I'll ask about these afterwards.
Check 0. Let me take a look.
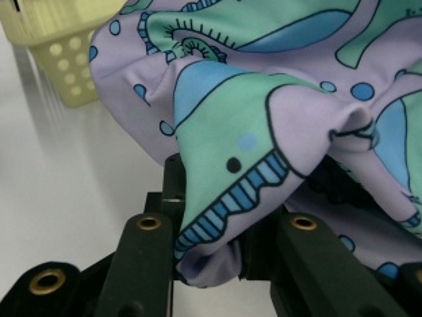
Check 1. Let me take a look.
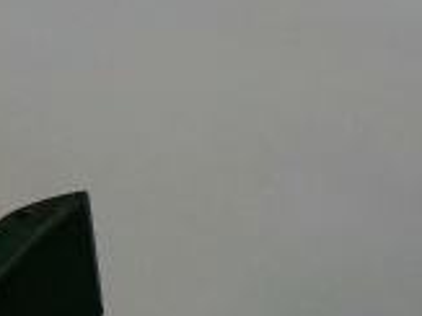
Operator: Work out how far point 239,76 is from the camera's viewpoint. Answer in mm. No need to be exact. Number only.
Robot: 290
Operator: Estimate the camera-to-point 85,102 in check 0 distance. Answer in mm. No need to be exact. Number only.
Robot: 267
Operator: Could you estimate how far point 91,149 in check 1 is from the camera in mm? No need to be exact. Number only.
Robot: 276
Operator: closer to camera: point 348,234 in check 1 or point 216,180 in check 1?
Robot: point 348,234 in check 1
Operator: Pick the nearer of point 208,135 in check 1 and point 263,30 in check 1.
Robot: point 208,135 in check 1
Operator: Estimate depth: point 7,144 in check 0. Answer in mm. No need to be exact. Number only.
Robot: 244
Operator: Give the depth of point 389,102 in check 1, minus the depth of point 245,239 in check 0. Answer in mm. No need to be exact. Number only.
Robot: 165
